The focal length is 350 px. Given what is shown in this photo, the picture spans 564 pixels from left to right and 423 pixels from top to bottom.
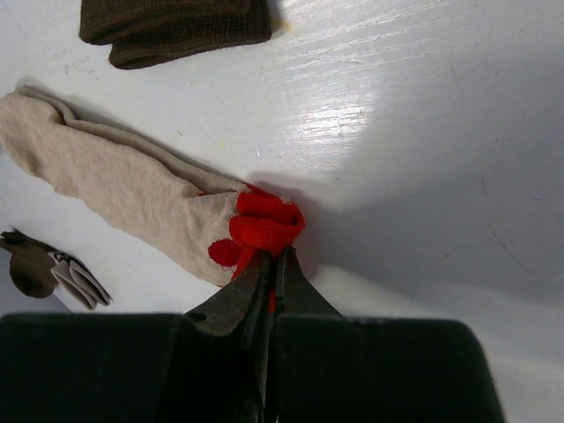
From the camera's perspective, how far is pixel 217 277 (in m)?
0.185

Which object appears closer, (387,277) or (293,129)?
(293,129)

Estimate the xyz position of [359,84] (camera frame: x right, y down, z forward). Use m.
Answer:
(0.020, -0.035, 0.096)

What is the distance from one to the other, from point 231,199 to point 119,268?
22.8 cm

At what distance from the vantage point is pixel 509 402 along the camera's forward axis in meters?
0.146

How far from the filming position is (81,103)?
17.9 cm

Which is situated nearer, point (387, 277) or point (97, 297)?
point (387, 277)

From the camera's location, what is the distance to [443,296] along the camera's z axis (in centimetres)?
12.9

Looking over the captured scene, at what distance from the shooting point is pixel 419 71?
0.086 metres

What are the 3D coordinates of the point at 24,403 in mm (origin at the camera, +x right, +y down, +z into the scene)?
(-23, 16, 29)

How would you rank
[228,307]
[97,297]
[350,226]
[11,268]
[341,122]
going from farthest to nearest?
[11,268], [97,297], [350,226], [341,122], [228,307]

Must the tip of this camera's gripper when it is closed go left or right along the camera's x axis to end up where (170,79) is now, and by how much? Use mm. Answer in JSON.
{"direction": "left", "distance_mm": 41}

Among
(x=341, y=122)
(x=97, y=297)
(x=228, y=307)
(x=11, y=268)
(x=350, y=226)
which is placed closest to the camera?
(x=228, y=307)

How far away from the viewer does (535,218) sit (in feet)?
0.306

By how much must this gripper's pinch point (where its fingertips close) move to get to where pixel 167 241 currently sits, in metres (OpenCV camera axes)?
(-0.061, -0.001, 0.041)

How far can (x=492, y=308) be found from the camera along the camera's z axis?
0.395 feet

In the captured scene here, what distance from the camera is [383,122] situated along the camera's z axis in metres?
0.100

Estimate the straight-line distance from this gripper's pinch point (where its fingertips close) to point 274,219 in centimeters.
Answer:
1.9

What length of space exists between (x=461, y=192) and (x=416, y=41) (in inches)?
1.73

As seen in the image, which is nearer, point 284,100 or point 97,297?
point 284,100

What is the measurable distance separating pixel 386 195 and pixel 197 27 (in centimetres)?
7.8

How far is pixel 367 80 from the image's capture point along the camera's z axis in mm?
94

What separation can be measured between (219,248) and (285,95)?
0.083 meters

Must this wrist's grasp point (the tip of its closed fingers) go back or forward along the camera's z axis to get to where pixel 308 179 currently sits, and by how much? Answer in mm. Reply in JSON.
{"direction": "back", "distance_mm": 21}

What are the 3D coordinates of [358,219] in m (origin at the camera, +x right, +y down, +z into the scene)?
(0.025, 0.004, 0.128)

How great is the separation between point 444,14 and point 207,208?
0.114 meters

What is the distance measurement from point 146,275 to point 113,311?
0.209 meters
